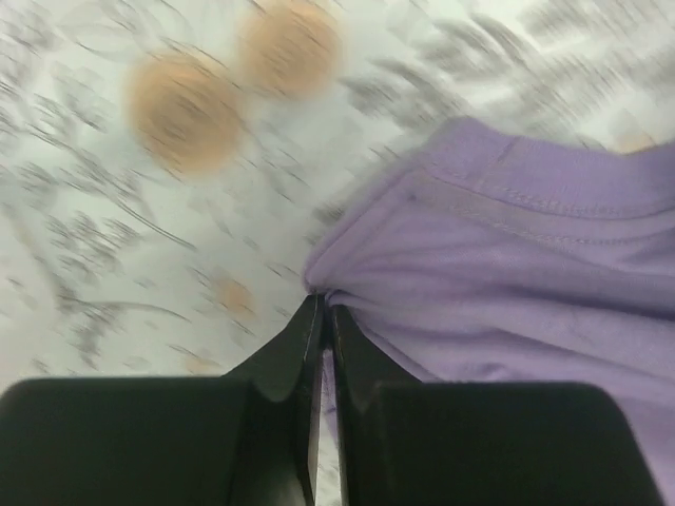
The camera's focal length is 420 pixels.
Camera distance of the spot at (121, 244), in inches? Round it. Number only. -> 6
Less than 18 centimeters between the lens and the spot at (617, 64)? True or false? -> True
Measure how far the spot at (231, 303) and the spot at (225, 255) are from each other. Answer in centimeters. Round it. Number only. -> 2
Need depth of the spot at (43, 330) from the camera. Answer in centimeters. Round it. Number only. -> 19
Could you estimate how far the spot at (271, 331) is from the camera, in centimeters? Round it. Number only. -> 16
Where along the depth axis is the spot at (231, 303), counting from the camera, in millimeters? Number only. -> 161
